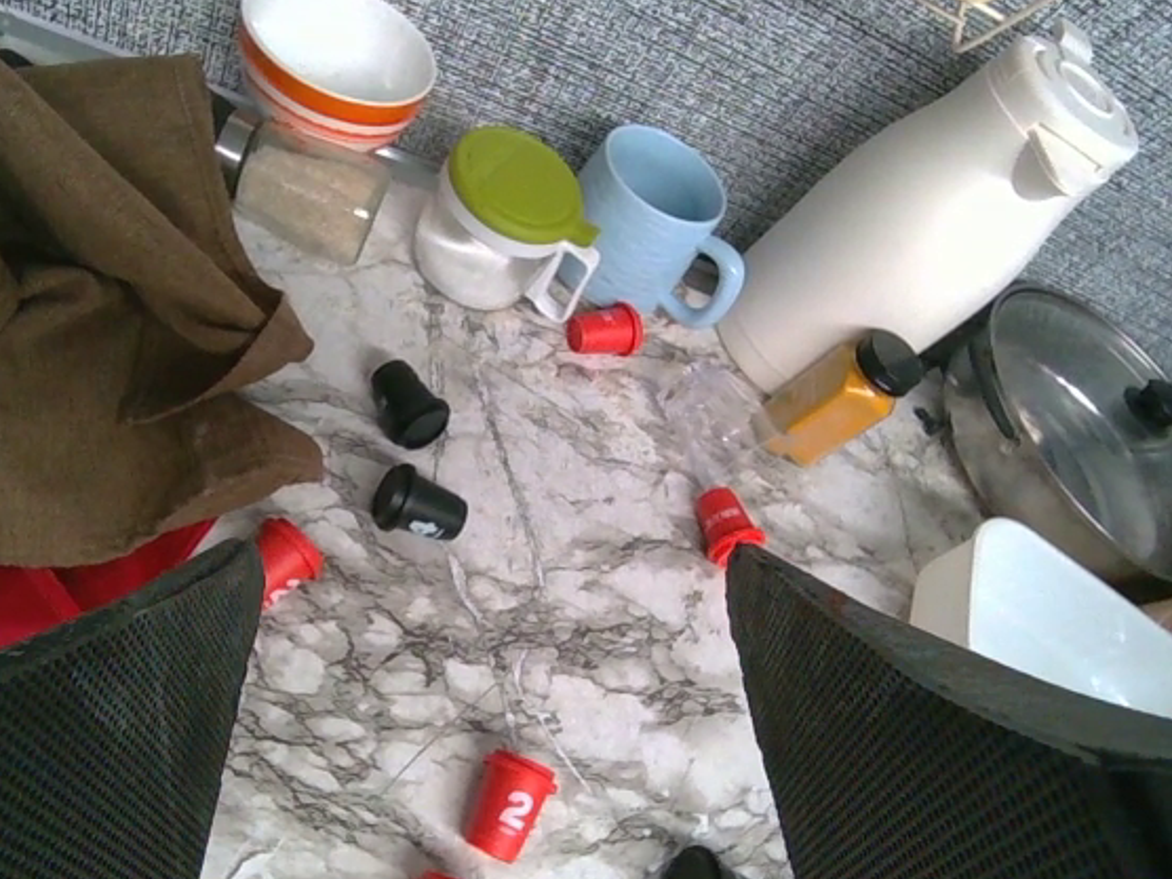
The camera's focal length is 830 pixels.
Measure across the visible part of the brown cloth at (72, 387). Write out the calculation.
Real span ≈ 22.6 cm
Opposite edges: (72, 66), (72, 563)
Apparent span = 563 - 66 = 497 px
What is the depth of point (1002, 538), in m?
0.56
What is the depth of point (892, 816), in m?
0.09
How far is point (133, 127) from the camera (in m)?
0.39
